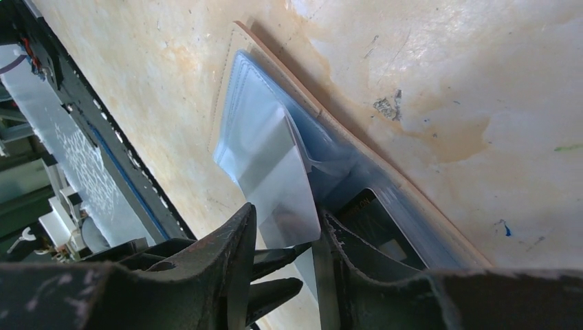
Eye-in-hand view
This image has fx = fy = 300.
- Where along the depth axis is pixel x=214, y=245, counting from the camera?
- 8.9 centimeters
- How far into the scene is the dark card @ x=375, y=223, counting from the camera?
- 12.7 centimeters
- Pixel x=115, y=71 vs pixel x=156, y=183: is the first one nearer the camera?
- Yes
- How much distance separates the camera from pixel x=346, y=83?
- 11.6 centimeters
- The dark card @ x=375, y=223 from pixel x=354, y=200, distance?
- 1.3 centimeters
